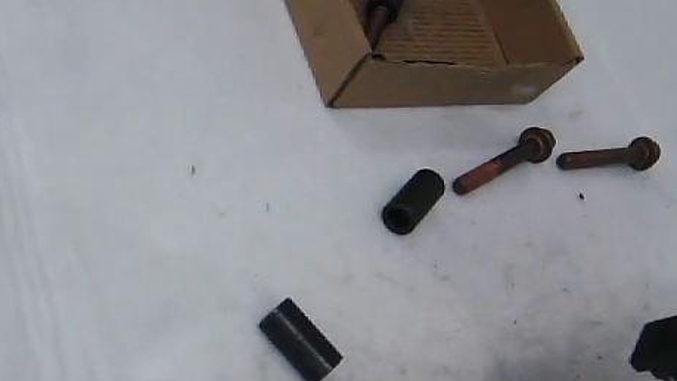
Operator: Looking at the picture, what's the actual width of the loose sleeve? Use millimetres. Leave out the unit.
Robot: 17
Operator: I'm curious how long the loose sleeve is. Use millimetres. Leave out the unit.
Robot: 34
Operator: checking depth order, the white cloth or the box nearer the camera?
Robot: white cloth
